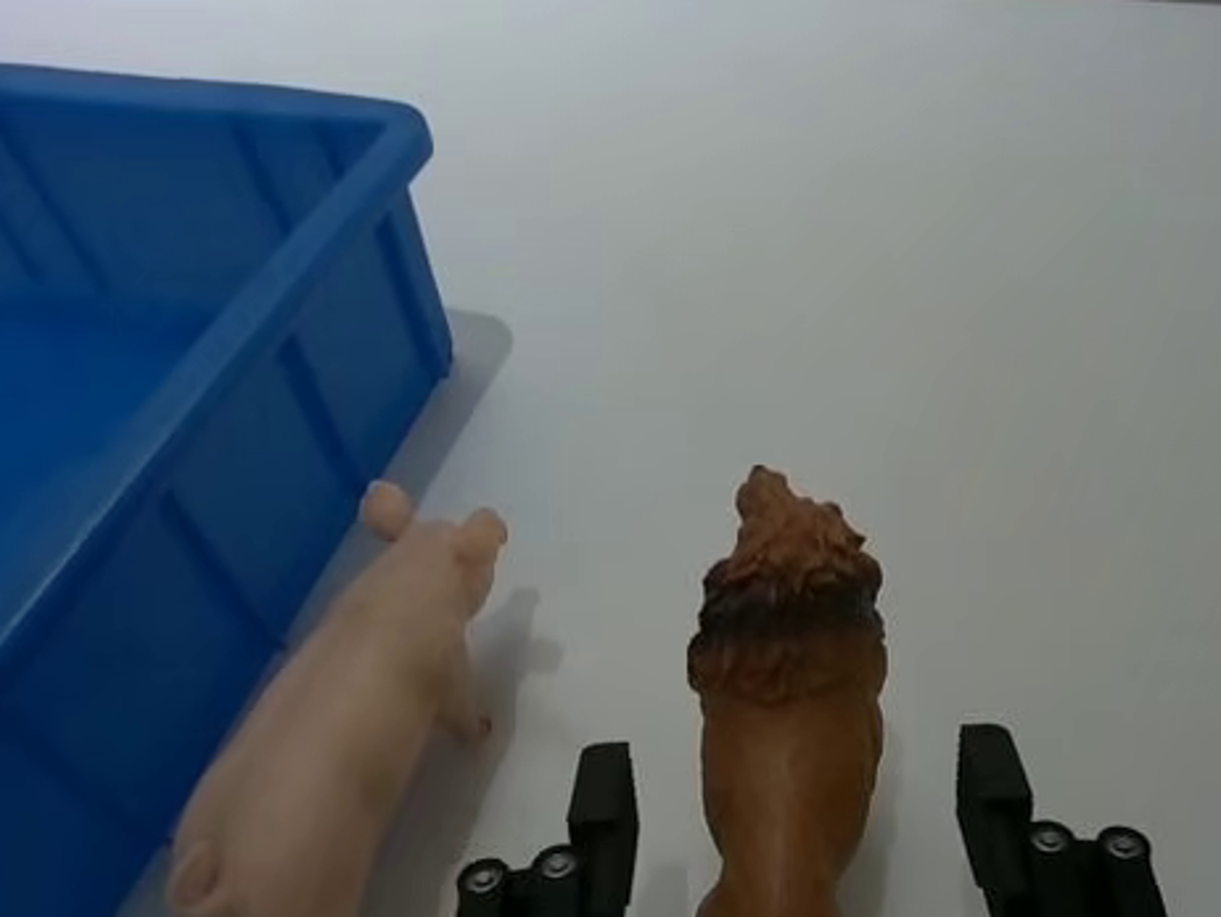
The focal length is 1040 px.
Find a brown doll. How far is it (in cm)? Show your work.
Location: (788, 664)
Opposite edges: (701, 729), (881, 729)
Size in the image = 881 − 701 = 180 px
Actual size ≈ 2.8 cm
Depth = focal length × actual size ÷ size in the image = 1040 × 2.8 ÷ 180 = 16.2 cm
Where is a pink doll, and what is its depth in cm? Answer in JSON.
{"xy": [347, 754], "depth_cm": 17.1}
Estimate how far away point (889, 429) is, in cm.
28.6
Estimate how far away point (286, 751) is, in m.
0.167
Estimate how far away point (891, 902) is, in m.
0.200
